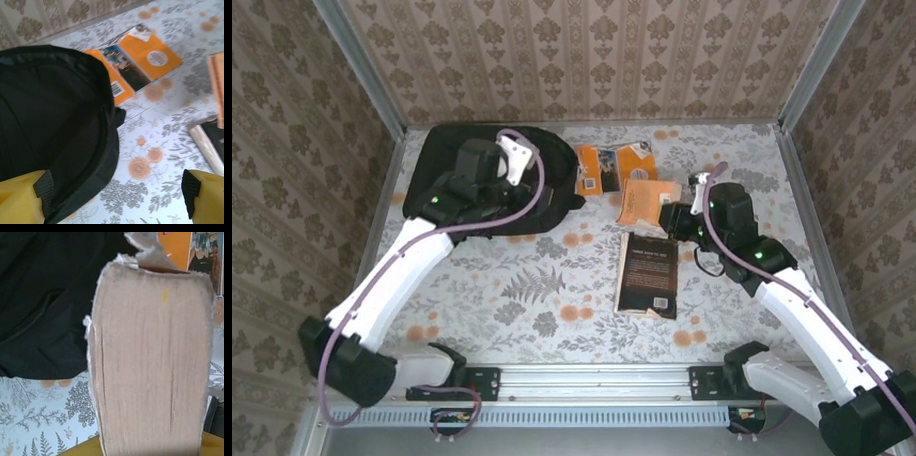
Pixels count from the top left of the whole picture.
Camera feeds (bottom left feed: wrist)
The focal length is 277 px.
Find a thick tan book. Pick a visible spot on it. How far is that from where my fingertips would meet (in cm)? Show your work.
Where the fingertips would meet: pixel (155, 444), depth ≈ 9.3 cm
Thick tan book: pixel (152, 382), depth ≈ 5.5 cm
Ahead = object depth − fingertip depth = 5.5 − 9.3 = -3.8 cm
Right of the fingertips ≈ -0.1 cm
Down from the fingertips ≈ -2.7 cm
Distance = √(ahead² + right² + down²) = √((-3.8)² + (-0.1)² + (-2.7)²) = 4.7 cm
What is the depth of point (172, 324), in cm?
5.1
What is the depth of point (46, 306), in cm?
32.5
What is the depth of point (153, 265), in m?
0.055
